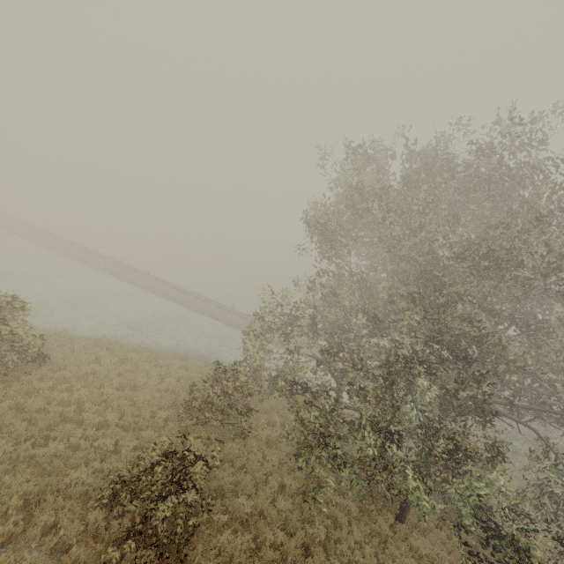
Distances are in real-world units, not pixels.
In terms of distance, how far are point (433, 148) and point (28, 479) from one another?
16.0 meters

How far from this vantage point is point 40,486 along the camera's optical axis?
23.1 feet

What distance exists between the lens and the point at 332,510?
10.6 m

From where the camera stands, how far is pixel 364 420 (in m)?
8.34

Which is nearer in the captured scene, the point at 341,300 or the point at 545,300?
the point at 545,300

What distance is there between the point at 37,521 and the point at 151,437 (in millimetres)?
3796

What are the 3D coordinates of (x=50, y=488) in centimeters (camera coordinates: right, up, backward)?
(-594, -530, -724)

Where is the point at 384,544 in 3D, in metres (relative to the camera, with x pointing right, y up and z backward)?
(3.54, -9.05, -9.73)

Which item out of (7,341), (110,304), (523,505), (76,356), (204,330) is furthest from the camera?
(204,330)

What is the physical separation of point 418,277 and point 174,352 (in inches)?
617

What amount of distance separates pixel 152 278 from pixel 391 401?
100 ft

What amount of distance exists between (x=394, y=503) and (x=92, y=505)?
36.4ft

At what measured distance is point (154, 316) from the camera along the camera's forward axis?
24250 millimetres

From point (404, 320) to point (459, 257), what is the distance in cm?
261

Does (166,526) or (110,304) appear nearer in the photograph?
(166,526)

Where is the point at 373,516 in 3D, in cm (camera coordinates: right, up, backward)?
(359, -923, -1109)

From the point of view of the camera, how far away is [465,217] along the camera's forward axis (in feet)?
34.3

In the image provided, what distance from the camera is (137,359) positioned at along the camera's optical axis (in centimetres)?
1479

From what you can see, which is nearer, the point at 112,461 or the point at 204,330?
the point at 112,461

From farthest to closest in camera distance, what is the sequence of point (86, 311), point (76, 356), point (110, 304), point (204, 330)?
point (204, 330) > point (110, 304) > point (86, 311) > point (76, 356)

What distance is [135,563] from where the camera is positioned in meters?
6.14
